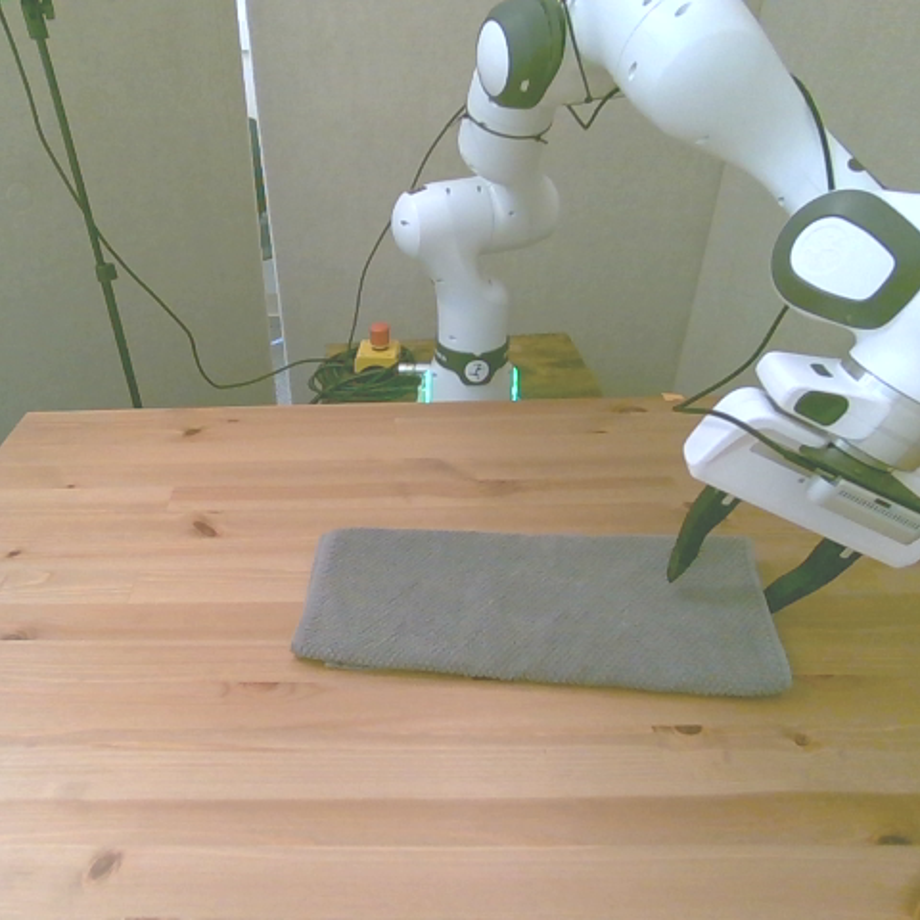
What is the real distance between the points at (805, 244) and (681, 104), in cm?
18.0
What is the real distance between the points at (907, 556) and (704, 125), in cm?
38.7
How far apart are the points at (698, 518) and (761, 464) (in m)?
0.07
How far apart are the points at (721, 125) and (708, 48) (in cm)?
6.5
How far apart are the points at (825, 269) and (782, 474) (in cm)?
14.9
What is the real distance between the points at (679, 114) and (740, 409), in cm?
27.4
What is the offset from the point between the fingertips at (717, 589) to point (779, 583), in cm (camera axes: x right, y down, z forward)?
4.8, -0.6, -0.8
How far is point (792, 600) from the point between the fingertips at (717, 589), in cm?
5.7
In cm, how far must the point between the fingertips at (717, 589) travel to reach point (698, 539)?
6.4
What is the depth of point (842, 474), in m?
0.56
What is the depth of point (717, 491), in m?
0.58
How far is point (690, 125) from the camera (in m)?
0.64
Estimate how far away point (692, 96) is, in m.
0.62
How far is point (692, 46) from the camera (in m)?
0.60
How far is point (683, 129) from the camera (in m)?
0.65
